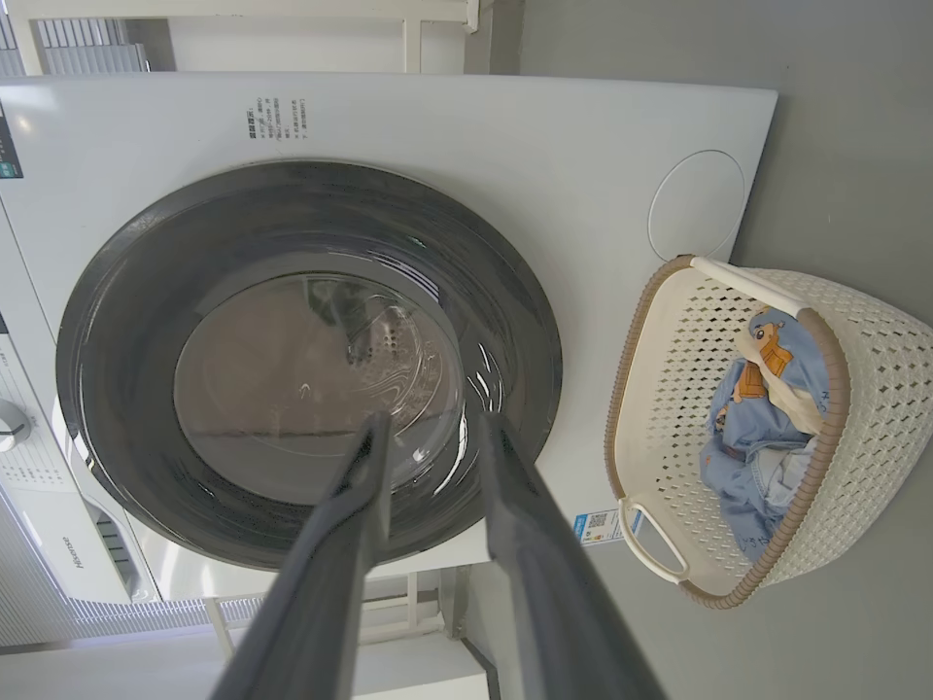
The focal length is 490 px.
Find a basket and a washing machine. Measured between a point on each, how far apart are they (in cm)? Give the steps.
Basket: at (886, 356), depth: about 30.2 cm
Washing machine: at (222, 261), depth: about 39.1 cm
Gap across the image: about 46.7 cm
Depth gap = 39.1 - 30.2 = 8.9 cm
Straight-line distance = sqrt(gap across the image^2 + depth gap^2) = sqrt(46.7^2 + 8.9^2) = 47.5 cm
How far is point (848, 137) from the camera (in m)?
0.384
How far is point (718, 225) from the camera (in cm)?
47.3
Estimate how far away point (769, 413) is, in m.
0.440
